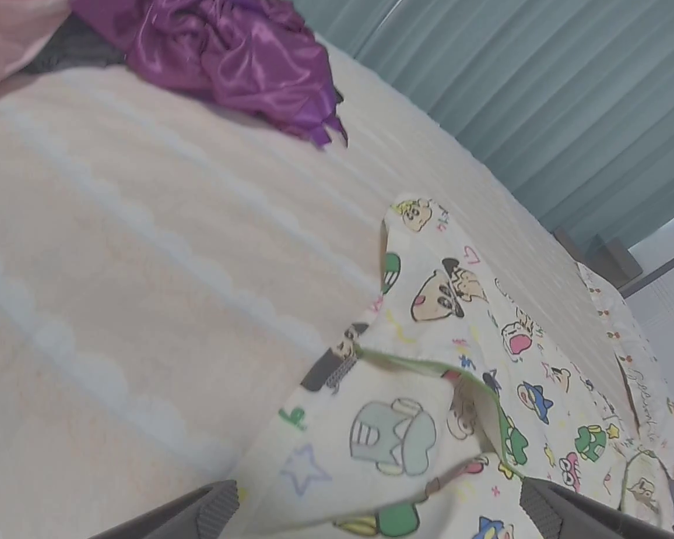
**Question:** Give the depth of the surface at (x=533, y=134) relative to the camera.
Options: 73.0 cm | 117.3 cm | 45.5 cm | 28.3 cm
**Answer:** 117.3 cm

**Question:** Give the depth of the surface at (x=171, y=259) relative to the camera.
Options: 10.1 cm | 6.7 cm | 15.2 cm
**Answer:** 15.2 cm

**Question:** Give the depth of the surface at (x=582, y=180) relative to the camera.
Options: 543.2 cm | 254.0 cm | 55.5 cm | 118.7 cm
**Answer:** 118.7 cm

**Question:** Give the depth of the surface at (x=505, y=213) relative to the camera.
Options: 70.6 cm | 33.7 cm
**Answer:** 70.6 cm

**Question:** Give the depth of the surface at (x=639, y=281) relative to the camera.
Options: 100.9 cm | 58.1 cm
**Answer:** 100.9 cm

